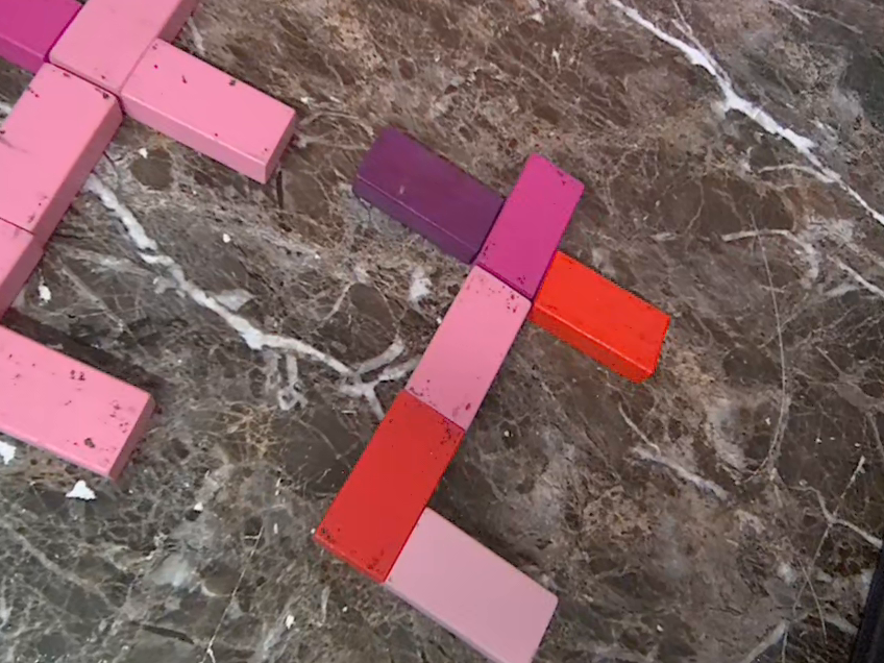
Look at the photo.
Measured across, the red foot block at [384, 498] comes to 29 mm.
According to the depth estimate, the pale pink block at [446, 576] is 257 mm from the camera.
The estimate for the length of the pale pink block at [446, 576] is 59 mm.
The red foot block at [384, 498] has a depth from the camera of 259 mm.
